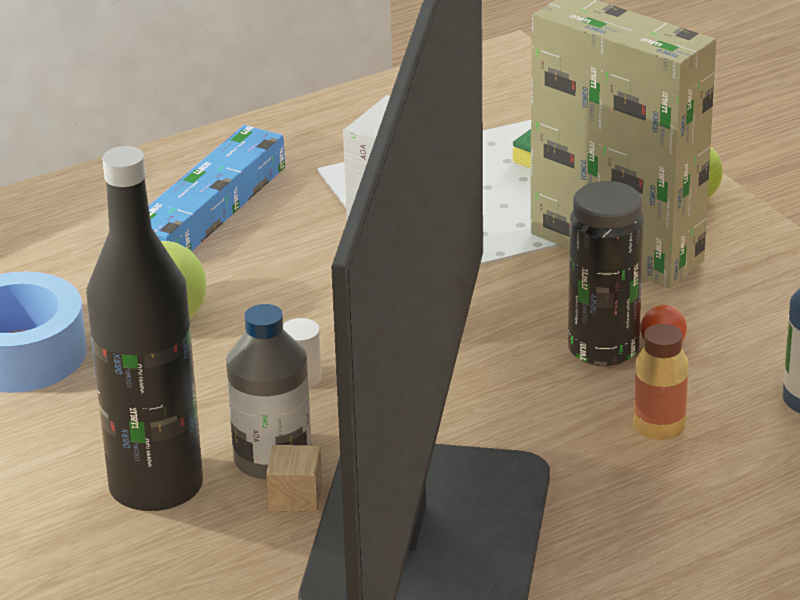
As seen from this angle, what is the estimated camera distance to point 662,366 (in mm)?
1930

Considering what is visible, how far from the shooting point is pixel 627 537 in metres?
1.863

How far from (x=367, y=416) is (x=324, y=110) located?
38.17 inches

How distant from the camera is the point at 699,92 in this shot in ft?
6.773

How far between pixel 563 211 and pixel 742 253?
0.168 meters

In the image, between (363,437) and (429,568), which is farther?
(429,568)

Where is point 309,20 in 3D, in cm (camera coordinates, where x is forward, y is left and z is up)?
(279.5, 10.5, 32.3)

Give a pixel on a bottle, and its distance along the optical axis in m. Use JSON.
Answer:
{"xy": [142, 351], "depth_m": 1.820}

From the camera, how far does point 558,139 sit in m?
2.149

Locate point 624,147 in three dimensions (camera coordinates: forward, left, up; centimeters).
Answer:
(210.3, -19.5, 13.3)

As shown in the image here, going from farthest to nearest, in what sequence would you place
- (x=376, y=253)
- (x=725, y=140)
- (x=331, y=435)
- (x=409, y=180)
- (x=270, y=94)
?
1. (x=725, y=140)
2. (x=270, y=94)
3. (x=331, y=435)
4. (x=409, y=180)
5. (x=376, y=253)

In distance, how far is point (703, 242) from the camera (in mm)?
2167

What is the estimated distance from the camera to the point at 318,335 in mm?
2021

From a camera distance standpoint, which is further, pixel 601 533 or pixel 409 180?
pixel 601 533

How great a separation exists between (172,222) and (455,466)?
41.8 cm

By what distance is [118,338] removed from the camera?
181.5 cm

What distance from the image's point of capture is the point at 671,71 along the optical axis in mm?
2030

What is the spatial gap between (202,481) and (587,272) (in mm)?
362
